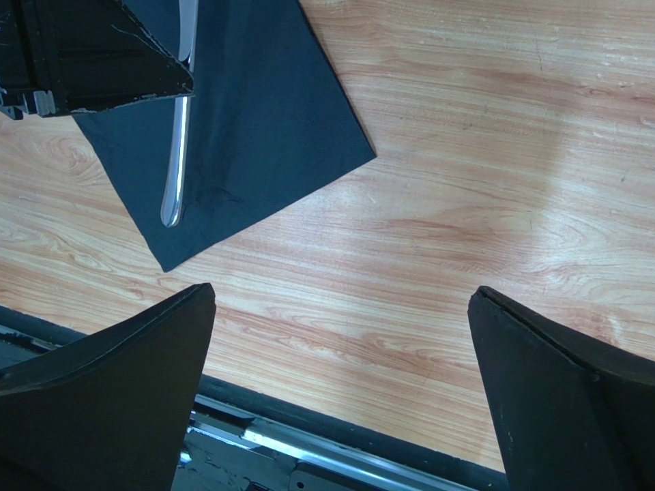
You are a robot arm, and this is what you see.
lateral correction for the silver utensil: left
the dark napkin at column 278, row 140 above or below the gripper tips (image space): above
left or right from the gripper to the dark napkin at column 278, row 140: left
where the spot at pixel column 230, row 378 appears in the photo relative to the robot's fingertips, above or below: below
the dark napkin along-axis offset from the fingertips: 159 millimetres
